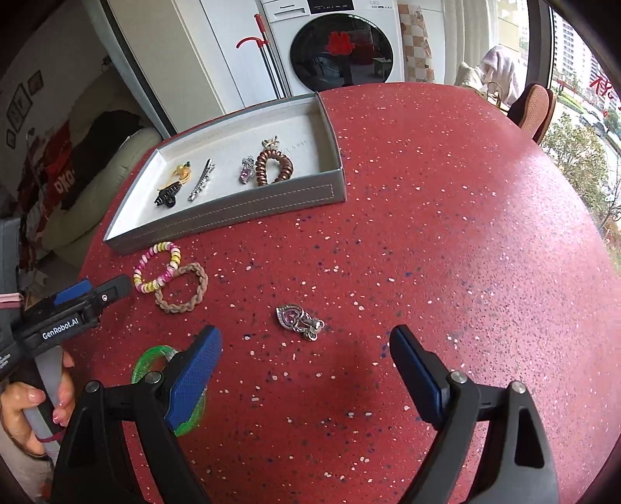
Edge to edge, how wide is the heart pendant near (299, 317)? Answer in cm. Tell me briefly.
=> The heart pendant near (299, 317): about 1.6 centimetres.
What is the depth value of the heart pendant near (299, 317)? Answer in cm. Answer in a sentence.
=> The camera is 15.3 centimetres from the heart pendant near (299, 317).
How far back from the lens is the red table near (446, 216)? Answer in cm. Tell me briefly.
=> Approximately 17.2 centimetres.
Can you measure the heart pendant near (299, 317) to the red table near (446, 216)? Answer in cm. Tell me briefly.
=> roughly 14.4 centimetres
